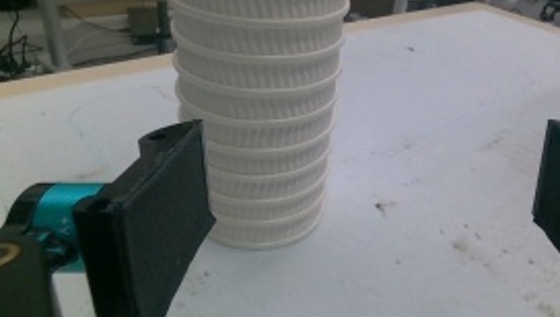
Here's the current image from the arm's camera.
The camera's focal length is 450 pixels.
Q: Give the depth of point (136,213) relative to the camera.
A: 7.5 cm
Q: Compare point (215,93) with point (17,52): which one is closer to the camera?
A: Point (215,93)
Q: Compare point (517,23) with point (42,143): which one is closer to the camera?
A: Point (42,143)
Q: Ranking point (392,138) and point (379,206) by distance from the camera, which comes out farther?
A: Point (392,138)
